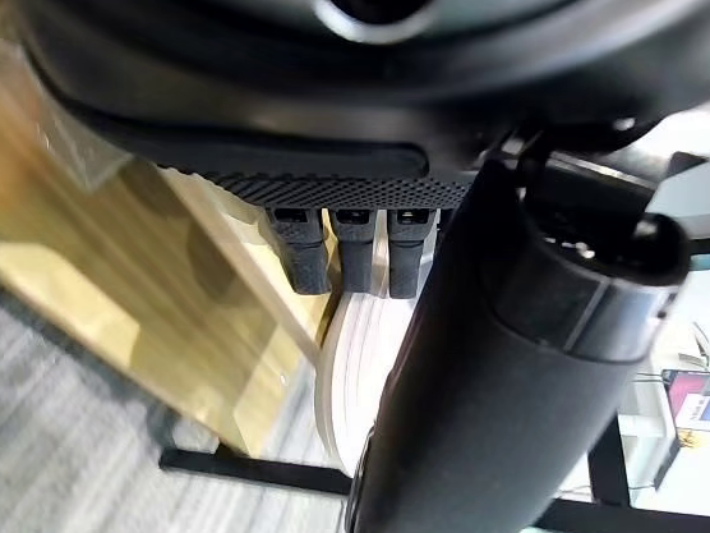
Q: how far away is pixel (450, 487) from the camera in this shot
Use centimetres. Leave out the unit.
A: 7.5
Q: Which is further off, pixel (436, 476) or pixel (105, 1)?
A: pixel (436, 476)
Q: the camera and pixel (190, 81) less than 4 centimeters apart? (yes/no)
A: No
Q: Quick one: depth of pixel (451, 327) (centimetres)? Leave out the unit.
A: 6.4
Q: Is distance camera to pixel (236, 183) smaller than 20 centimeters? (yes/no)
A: Yes
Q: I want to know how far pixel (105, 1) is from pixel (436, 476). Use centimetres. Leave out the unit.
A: 9.1
